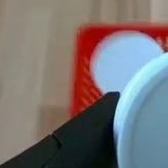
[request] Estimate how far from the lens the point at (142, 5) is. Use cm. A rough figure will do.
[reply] 29 cm.
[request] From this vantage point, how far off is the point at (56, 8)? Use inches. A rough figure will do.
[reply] 12 in.
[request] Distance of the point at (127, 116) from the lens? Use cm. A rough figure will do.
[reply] 7 cm.
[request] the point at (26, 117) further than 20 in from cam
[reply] No.
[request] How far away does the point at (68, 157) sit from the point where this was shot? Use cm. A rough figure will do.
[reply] 7 cm.
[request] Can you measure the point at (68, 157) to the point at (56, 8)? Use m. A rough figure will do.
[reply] 0.25 m.
